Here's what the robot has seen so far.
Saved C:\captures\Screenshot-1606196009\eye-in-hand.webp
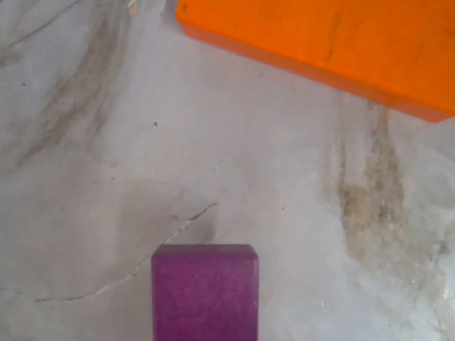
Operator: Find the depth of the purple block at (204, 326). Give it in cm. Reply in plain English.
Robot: About 7.5 centimetres from the camera.
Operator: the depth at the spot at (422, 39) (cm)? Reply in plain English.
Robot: Estimated at 8.9 centimetres.
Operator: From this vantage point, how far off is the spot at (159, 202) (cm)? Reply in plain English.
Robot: The depth is 11.6 centimetres.
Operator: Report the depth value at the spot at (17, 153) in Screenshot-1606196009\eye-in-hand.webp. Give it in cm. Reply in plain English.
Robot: That's 12.8 centimetres.
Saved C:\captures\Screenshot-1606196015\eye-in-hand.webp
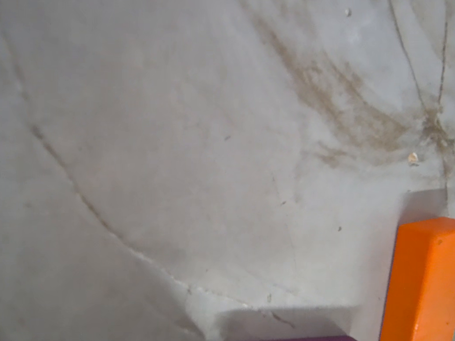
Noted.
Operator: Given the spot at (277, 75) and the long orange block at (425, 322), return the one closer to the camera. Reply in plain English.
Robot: Closer: the spot at (277, 75)
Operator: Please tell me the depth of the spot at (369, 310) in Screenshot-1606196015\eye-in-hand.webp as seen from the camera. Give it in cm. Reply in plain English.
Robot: 12.0 centimetres or so.
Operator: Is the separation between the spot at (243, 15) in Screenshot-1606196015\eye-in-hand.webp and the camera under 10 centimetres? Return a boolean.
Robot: true
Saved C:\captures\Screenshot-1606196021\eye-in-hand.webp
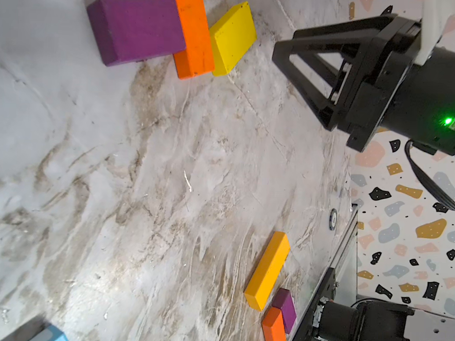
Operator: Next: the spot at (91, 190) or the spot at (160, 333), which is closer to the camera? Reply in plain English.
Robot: It's the spot at (91, 190).
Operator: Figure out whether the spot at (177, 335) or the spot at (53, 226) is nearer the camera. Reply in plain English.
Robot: The spot at (53, 226) sits closer.
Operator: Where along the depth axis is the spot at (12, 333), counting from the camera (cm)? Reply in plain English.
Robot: 13.2 centimetres or so.
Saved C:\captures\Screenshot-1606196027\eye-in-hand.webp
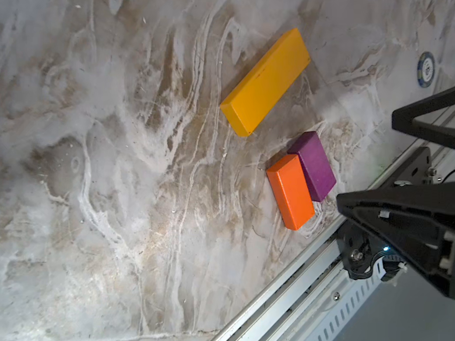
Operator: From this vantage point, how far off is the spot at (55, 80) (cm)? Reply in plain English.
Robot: The camera is 17.3 centimetres from the spot at (55, 80).
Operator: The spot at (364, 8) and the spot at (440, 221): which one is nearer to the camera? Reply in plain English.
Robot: Looks like the spot at (440, 221).
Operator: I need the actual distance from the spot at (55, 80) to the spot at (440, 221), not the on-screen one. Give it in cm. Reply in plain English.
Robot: 22.0 centimetres
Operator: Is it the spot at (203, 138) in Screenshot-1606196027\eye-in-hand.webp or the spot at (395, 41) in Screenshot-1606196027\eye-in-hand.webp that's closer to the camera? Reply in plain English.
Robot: Should be the spot at (203, 138) in Screenshot-1606196027\eye-in-hand.webp.
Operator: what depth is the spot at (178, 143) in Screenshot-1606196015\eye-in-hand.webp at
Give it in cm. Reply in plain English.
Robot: Its depth is about 7.5 centimetres.
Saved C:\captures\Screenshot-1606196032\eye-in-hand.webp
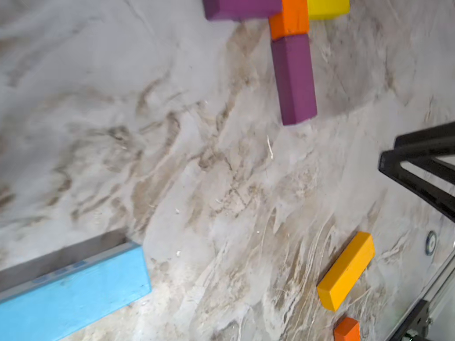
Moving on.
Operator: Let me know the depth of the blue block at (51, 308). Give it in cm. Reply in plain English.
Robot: The blue block at (51, 308) sits about 13.0 centimetres away.
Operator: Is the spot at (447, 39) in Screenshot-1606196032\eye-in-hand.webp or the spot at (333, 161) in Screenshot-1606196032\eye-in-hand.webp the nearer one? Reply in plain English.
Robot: That's the spot at (333, 161) in Screenshot-1606196032\eye-in-hand.webp.
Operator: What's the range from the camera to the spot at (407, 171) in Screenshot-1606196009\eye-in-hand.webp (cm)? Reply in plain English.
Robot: The camera is 10.2 centimetres from the spot at (407, 171) in Screenshot-1606196009\eye-in-hand.webp.
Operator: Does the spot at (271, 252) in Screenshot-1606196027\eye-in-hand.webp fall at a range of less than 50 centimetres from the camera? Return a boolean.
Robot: true
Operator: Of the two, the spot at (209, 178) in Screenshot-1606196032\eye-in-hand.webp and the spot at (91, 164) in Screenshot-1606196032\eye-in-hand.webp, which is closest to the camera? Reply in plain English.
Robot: I'd say the spot at (91, 164) in Screenshot-1606196032\eye-in-hand.webp.
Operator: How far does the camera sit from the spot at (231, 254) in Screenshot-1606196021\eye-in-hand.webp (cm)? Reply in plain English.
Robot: It's about 29.2 centimetres away.
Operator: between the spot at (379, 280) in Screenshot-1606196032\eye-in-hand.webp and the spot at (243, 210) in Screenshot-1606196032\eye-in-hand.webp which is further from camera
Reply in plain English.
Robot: That would be the spot at (379, 280) in Screenshot-1606196032\eye-in-hand.webp.
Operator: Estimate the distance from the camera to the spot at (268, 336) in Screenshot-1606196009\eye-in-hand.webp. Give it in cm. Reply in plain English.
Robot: Close to 10.8 centimetres.
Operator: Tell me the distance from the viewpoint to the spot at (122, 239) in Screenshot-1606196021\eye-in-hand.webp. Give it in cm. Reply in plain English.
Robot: 18.6 centimetres or so.
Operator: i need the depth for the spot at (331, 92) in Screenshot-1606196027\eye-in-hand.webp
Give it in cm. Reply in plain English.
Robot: Maybe 31.7 centimetres.
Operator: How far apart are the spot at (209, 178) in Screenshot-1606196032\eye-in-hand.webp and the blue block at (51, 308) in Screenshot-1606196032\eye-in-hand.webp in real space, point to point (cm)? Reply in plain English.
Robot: About 11.9 centimetres.
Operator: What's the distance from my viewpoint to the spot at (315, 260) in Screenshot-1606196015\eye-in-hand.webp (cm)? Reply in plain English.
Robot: I'd estimate 10.2 centimetres.
